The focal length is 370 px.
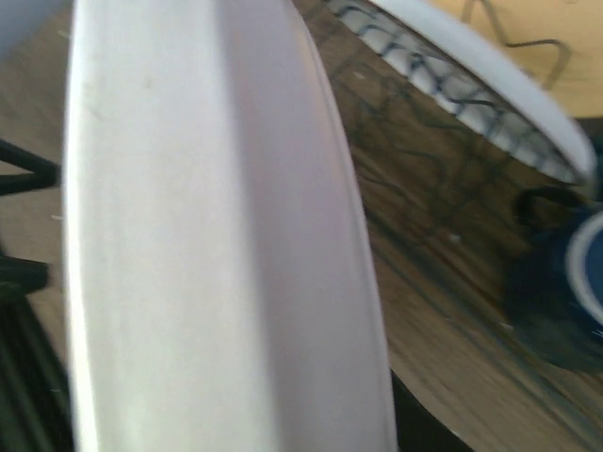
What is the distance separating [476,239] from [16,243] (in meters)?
0.463

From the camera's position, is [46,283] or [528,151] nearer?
[46,283]

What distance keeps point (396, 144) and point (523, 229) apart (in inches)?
4.93

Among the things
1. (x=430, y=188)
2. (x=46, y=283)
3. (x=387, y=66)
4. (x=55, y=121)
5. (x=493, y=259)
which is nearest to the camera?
(x=46, y=283)

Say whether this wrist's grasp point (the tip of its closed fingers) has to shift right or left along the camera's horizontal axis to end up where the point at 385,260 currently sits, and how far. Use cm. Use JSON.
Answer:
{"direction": "right", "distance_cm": 7.0}

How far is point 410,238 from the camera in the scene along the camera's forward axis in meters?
0.305

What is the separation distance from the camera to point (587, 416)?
245 millimetres

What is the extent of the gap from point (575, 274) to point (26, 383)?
44.4cm

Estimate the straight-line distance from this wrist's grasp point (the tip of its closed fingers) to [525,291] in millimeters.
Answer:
207

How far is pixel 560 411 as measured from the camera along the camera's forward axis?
24.9 cm

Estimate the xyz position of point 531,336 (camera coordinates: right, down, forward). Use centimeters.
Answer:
(15.4, 7.4, 24.2)

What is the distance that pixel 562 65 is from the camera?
0.261m

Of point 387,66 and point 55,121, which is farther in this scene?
point 55,121

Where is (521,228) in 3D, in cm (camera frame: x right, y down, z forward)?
(17.5, 0.2, 28.7)

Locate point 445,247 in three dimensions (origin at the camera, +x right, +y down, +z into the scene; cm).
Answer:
(11.8, 1.7, 29.7)

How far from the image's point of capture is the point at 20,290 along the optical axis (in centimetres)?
18.7

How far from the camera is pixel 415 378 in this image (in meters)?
0.275

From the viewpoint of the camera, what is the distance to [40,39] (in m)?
0.486

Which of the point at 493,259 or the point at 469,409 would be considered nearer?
the point at 469,409

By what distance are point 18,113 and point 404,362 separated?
1.736 feet

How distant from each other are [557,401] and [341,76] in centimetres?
32.3

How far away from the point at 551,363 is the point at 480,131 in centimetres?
18.8

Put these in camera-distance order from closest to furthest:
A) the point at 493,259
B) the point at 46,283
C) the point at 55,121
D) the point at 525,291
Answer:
the point at 46,283
the point at 525,291
the point at 493,259
the point at 55,121

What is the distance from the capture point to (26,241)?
0.395 meters

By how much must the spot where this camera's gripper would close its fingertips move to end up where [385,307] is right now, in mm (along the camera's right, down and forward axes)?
(67, 31, 199)

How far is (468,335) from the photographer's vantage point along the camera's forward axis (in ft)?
0.902

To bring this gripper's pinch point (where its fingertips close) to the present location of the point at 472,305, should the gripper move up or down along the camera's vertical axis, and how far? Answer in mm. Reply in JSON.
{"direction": "down", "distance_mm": 27}
